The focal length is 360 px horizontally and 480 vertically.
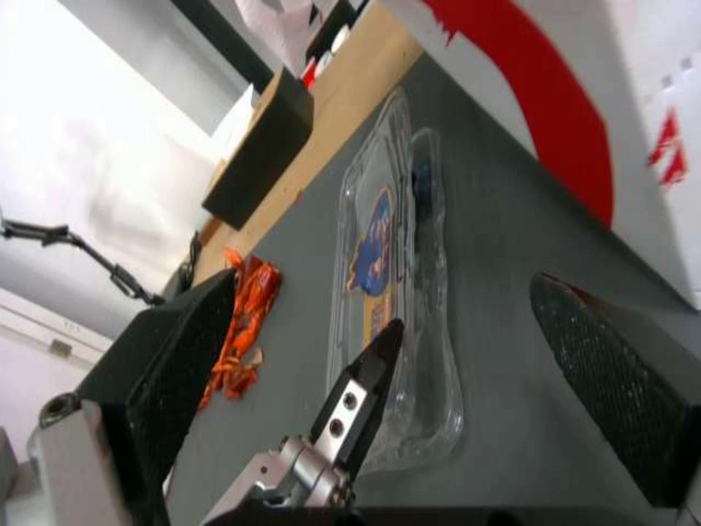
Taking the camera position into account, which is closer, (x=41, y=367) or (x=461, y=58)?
(x=461, y=58)

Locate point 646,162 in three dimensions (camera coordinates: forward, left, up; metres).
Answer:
(0.113, -0.094, 0.025)

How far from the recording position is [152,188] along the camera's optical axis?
79.3cm

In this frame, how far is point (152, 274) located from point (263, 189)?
0.576m

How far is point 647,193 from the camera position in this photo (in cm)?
12.4

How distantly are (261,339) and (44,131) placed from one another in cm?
68.3

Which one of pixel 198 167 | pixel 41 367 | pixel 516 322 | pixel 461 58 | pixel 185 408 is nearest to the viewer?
pixel 185 408

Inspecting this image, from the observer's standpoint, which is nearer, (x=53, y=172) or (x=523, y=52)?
(x=523, y=52)

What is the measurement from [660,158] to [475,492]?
14.6 centimetres

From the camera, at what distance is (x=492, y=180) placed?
0.263 meters

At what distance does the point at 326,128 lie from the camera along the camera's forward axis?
55.6 centimetres

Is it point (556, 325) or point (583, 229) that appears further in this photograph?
point (583, 229)

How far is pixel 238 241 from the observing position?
2.215 ft

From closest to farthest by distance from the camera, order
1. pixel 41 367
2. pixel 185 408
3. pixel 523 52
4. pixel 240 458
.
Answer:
pixel 185 408 → pixel 523 52 → pixel 240 458 → pixel 41 367

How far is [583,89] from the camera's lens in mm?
114

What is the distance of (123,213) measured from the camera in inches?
34.84

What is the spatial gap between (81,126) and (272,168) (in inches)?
18.04

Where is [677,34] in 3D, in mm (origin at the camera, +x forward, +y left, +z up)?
(87, -80, 43)

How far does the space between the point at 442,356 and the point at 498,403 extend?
0.047 m

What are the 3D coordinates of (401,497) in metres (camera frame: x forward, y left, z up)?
(0.222, -0.031, -0.109)

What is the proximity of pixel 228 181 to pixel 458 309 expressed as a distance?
19.63 inches

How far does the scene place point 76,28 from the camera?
628 millimetres

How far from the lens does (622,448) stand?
0.271ft
